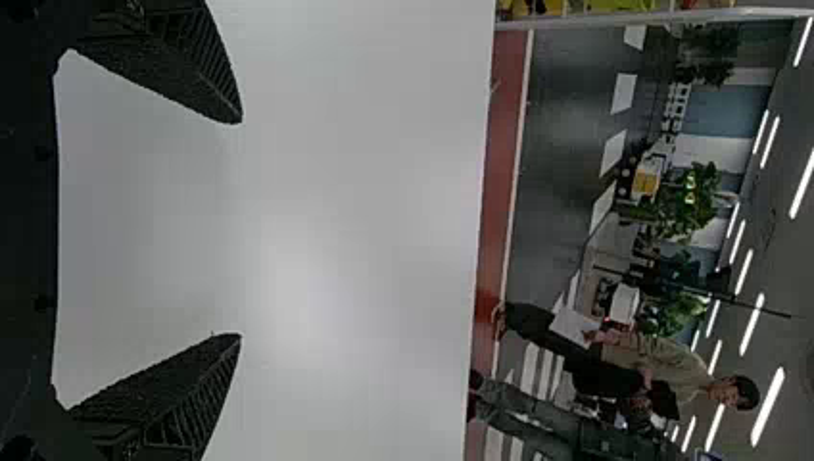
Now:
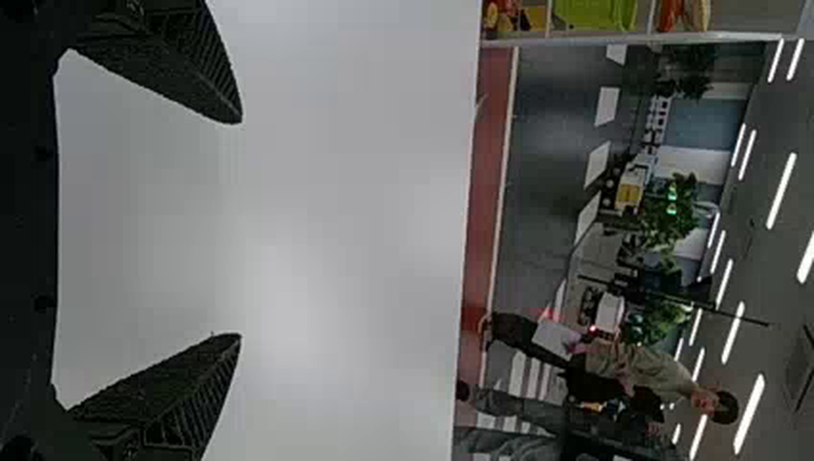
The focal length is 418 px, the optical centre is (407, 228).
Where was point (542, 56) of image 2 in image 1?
[557, 40]
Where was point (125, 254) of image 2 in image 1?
[130, 224]
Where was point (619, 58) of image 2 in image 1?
[637, 42]
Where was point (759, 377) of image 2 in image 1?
[778, 369]
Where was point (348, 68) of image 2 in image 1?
[359, 37]
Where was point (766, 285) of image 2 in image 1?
[788, 276]
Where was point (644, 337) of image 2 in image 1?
[659, 328]
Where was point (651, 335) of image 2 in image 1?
[667, 326]
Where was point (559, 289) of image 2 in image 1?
[573, 279]
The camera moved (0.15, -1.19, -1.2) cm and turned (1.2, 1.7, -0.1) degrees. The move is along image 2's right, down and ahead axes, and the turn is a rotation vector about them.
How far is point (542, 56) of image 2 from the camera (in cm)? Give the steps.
Match in image 1: (557, 40)
Lens distortion: small
With the camera's turn undone = (557, 40) rotated by (-1.2, -1.7, 0.1) degrees = (542, 52)
Shift in y = 52 - 56 = -4 px, too small to triangulate
Estimated depth ≈ 334.7 cm
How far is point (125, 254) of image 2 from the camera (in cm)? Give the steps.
Match in image 1: (130, 224)
Lens distortion: small
With the camera's turn undone = (130, 224) rotated by (-1.2, -1.7, 0.1) degrees = (112, 232)
Shift in y = 232 - 254 = -22 px
Pixels from centre = 232 - 228 = 4 px
Depth = (focal length * move down - pixels from centre * move ahead) / shift = (418 * (-1.19) - 4 * (-1.2)) / (-22) = (-497.42 - (-4.8)) / (-22) = -492.62 / (-22) = 22.4 cm
